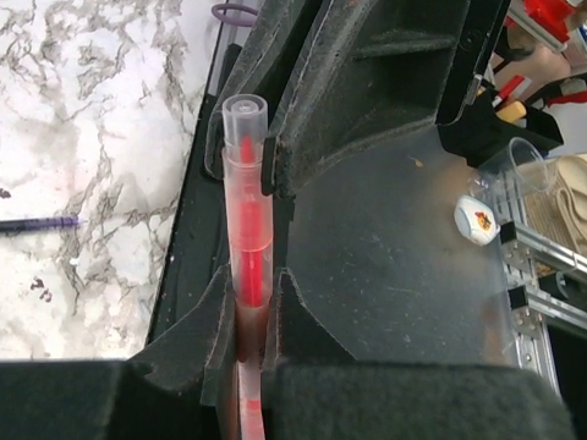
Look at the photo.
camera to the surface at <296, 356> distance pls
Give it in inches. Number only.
3.2

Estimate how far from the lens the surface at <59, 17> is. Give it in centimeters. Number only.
46.8

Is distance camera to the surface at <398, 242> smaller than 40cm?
no

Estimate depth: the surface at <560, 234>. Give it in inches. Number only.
48.0

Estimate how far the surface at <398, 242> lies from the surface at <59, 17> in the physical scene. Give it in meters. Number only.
0.462

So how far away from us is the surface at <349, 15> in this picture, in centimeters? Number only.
9.6

